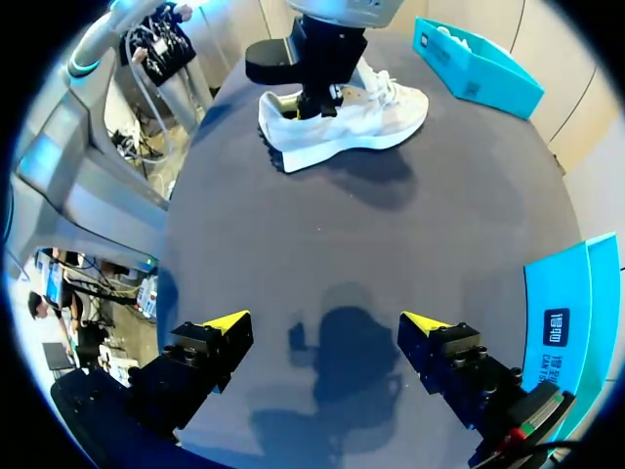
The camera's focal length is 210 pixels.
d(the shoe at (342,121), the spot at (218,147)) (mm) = 273
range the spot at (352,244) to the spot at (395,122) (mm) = 197
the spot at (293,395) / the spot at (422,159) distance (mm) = 399
